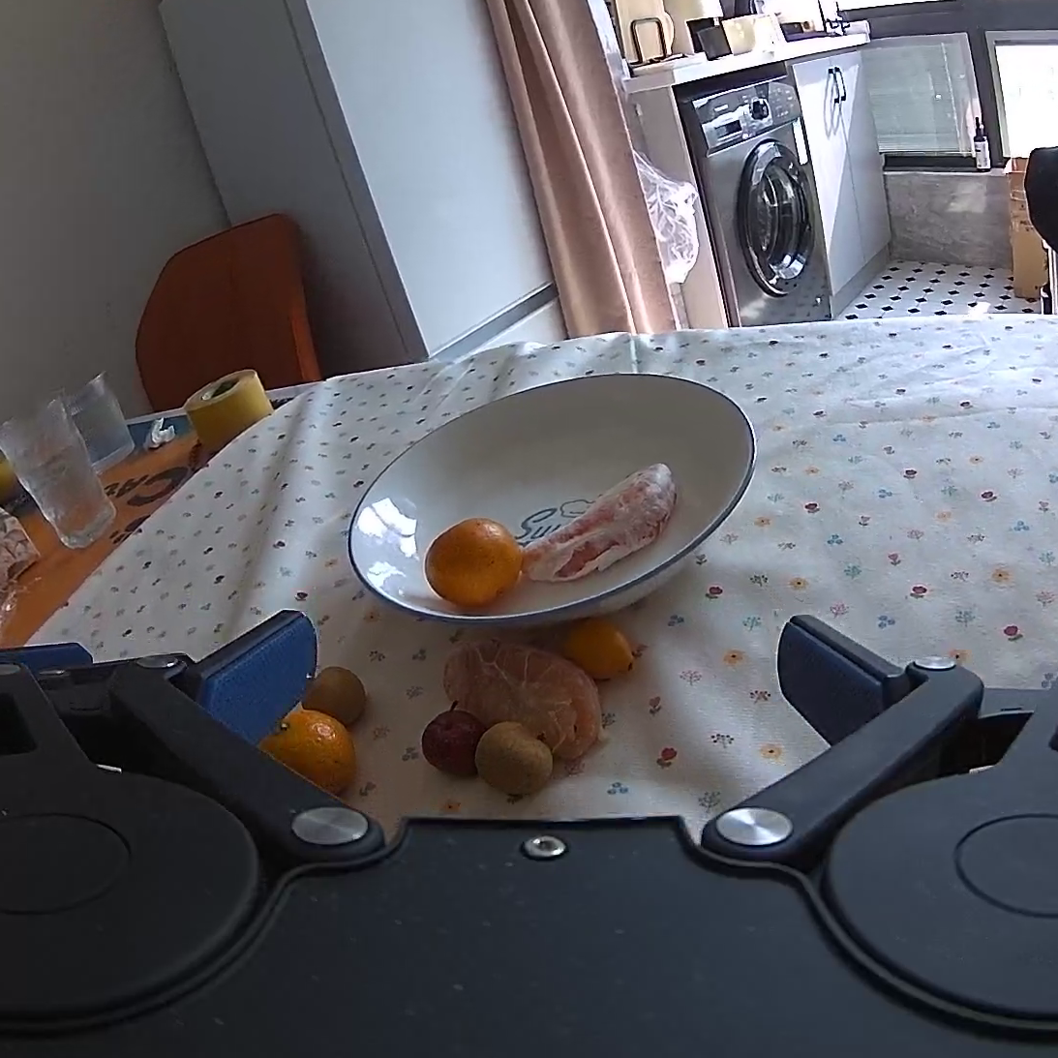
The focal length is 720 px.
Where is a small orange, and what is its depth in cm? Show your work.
Pixel: (476, 559)
Edges: (433, 590), (512, 535)
Apparent size = sqrt((512 - 433)**2 + (590 - 535)**2) = 96 px
Actual size ~ 4.3 cm
Distance from the camera = focal length * actual size / apparent size = 720 * 4.3 / 96 = 32.2 cm
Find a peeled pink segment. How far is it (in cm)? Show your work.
Pixel: (632, 510)
Edges: (535, 579), (676, 485)
Apparent size = sqrt((676 - 535)**2 + (579 - 485)**2) = 169 px
Actual size ~ 8.2 cm
Distance from the camera = focal length * actual size / apparent size = 720 * 8.2 / 169 = 34.9 cm
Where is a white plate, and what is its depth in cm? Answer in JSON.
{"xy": [530, 458], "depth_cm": 42.5}
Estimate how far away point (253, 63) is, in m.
1.051
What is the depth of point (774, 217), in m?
1.851
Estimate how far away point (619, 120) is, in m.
1.284
